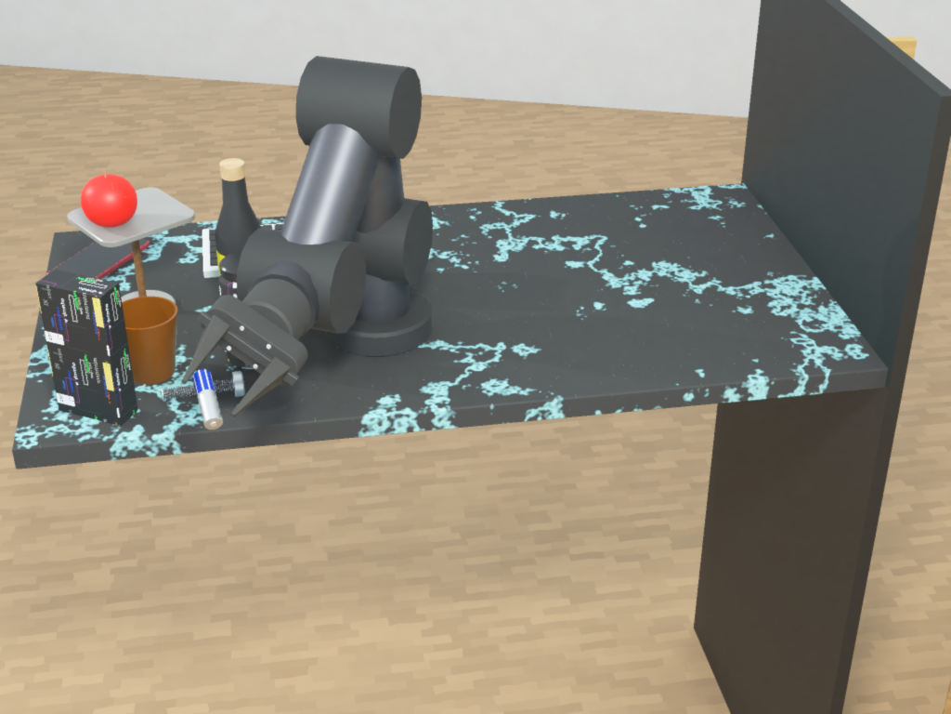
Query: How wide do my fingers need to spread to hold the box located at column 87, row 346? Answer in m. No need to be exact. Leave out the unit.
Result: 0.1
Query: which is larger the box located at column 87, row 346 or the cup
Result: box
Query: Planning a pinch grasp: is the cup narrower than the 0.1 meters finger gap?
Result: Yes
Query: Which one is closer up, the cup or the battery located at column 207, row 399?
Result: battery
